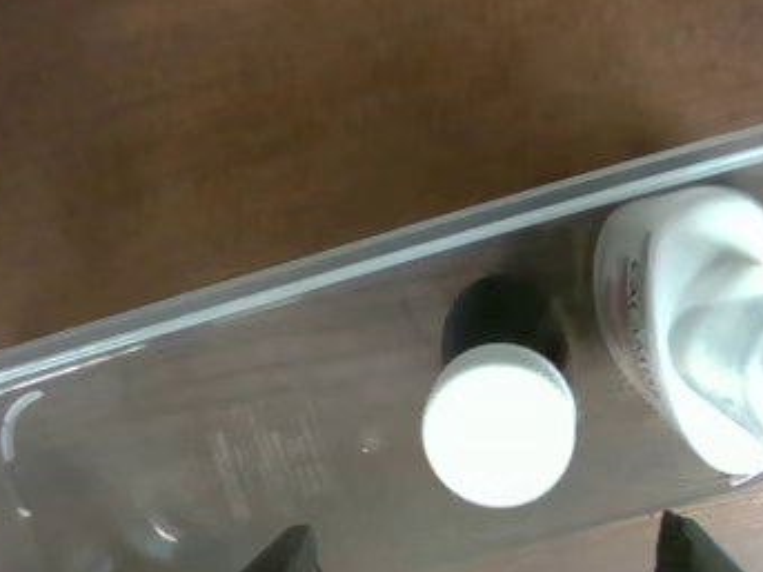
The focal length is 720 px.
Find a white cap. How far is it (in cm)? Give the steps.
Location: (501, 417)
Edges: (499, 343), (499, 506)
Span in pixels = 506 - 343 = 163 px
Physical span ≈ 3.5 cm
Distance = focal length * physical span / span in pixels = 720 * 3.5 / 163 = 15.5 cm
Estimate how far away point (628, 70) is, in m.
0.240
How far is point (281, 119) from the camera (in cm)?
25.3
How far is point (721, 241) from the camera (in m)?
0.143
